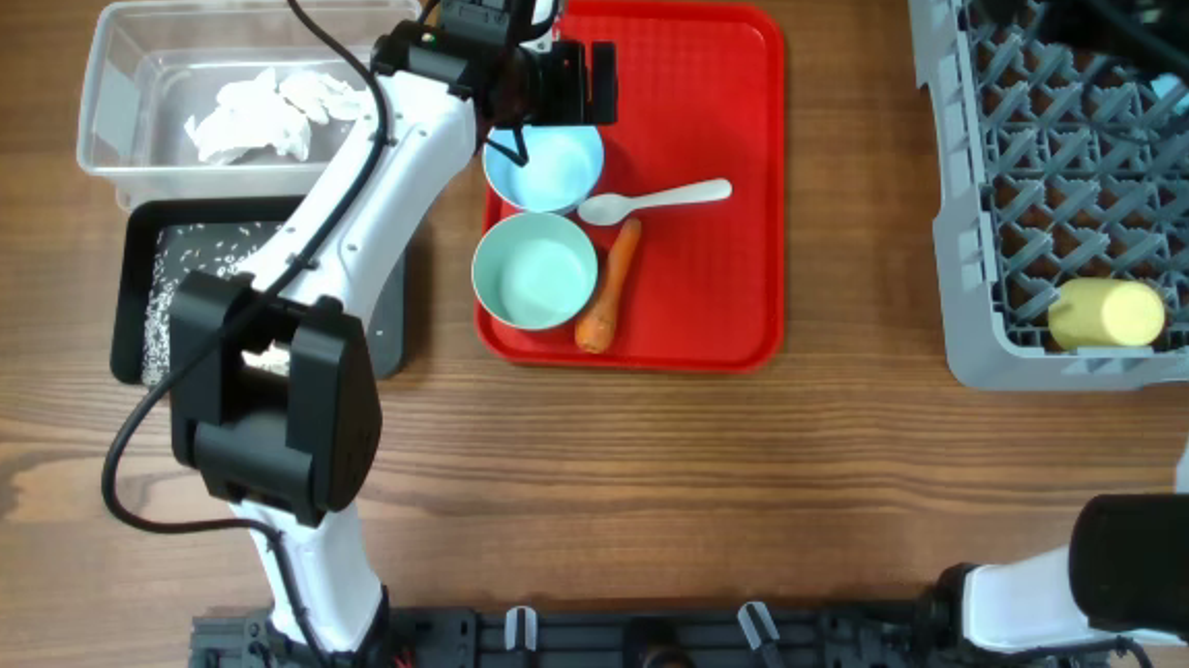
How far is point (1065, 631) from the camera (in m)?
0.55
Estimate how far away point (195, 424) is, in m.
0.49
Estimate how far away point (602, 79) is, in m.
0.76
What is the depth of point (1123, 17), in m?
0.56
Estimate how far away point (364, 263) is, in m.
0.49
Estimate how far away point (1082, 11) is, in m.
0.58
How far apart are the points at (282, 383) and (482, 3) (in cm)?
28.9
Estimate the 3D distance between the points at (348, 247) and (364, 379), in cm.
6.9
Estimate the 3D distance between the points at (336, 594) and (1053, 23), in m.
0.58
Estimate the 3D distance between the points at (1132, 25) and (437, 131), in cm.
41.2
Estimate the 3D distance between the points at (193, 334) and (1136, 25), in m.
0.55
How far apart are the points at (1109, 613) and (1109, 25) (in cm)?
33.9
